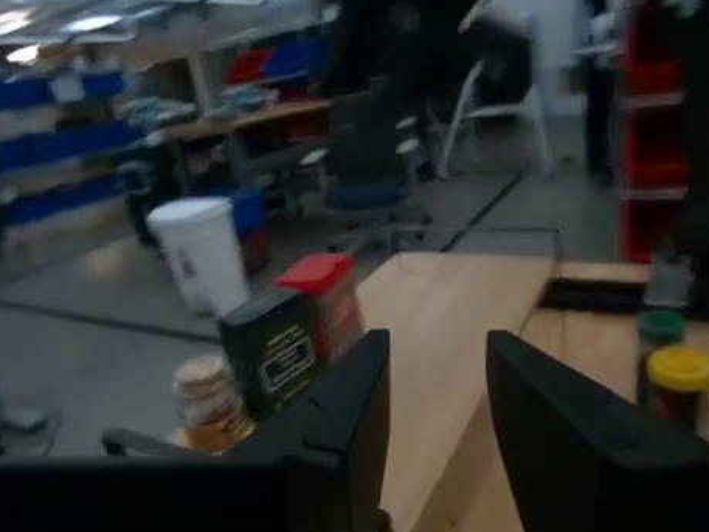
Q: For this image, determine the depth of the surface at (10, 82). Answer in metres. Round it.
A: I'd estimate 5.0 metres.
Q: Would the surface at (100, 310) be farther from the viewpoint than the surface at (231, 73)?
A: no
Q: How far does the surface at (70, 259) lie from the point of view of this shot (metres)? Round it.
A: The surface at (70, 259) sits about 4.6 metres away.
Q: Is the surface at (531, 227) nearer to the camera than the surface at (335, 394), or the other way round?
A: the surface at (335, 394)
